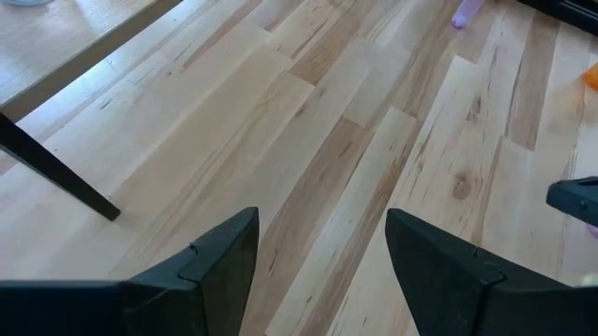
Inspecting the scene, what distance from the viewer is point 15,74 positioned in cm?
14.9

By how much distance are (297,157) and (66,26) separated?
21.2 centimetres

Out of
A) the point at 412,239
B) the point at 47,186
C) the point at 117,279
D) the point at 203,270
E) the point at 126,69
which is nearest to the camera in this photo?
the point at 203,270

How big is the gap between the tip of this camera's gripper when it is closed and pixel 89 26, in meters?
0.17

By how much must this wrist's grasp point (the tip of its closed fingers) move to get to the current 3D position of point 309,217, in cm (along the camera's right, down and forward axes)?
(-0.2, 2.6, 18.7)

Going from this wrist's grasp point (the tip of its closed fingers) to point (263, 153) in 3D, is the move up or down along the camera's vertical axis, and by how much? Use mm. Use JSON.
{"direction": "up", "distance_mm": 37}

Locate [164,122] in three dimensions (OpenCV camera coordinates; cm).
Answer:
(-14.4, -5.1, 32.0)

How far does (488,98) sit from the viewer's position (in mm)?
399

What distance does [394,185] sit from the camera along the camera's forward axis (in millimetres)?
323

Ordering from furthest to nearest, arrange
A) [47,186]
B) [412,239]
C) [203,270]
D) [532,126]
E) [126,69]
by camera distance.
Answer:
[532,126]
[126,69]
[47,186]
[412,239]
[203,270]

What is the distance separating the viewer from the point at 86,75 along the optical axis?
0.33 meters

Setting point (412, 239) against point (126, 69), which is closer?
point (412, 239)

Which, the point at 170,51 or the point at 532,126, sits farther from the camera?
the point at 532,126

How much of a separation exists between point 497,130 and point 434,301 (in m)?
0.38

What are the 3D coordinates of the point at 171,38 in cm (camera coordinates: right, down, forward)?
(-15.9, -16.3, 36.9)

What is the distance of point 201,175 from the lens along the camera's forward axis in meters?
0.30

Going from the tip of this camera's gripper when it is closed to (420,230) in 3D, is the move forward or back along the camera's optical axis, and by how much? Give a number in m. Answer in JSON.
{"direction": "back", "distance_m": 0.024}

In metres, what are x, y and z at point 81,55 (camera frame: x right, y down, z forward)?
(-0.118, -0.062, 0.161)

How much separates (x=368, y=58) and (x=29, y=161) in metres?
0.37

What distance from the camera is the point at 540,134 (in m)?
0.38

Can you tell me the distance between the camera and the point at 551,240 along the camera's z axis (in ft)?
1.04

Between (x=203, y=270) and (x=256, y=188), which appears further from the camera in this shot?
(x=256, y=188)

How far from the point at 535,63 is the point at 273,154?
1.391ft

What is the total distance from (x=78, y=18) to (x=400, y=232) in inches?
8.05

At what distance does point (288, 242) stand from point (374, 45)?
296mm

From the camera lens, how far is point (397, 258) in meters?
0.10

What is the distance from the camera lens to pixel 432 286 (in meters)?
0.08
